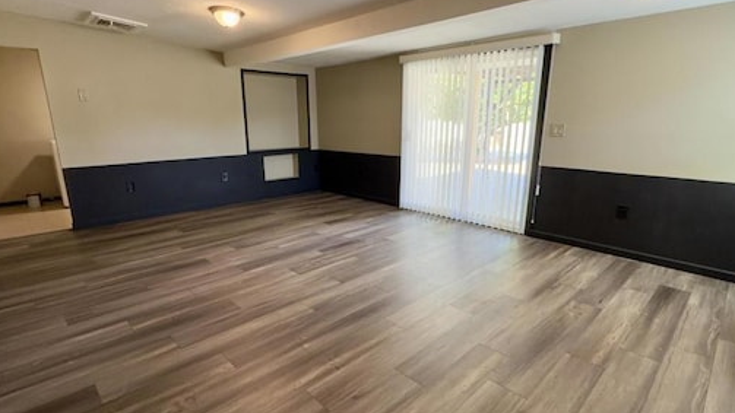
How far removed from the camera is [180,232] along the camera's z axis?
181 inches

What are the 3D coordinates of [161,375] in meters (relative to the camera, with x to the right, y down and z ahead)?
(-1.12, 0.92, 1.98)

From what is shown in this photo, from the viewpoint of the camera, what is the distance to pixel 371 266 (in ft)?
11.6

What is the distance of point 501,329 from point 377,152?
405 cm

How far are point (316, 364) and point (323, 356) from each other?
76 millimetres

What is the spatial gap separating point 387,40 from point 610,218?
3.02 meters

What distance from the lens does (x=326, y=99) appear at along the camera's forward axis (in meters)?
6.79

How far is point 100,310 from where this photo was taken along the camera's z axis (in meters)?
2.67

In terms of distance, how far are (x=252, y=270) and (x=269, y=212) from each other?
91.8 inches

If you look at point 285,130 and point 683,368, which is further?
point 285,130

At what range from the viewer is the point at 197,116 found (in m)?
5.57

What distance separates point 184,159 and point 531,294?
4.94m

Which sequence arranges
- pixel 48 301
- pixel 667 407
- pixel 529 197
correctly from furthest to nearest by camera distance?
1. pixel 529 197
2. pixel 48 301
3. pixel 667 407

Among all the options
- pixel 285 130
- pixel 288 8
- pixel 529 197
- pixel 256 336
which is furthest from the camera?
pixel 285 130

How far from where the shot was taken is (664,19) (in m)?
3.35

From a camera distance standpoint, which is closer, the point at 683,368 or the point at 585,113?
the point at 683,368

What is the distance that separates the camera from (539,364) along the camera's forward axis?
2136mm

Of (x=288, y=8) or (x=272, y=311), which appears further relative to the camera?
(x=288, y=8)

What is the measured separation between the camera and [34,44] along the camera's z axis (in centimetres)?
414

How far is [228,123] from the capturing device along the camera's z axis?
5930 mm

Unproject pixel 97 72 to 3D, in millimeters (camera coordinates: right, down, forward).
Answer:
(-3338, -1652, 4604)

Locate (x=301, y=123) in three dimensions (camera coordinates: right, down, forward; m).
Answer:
(-1.23, -1.53, 6.99)

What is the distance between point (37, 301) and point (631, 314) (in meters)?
4.40
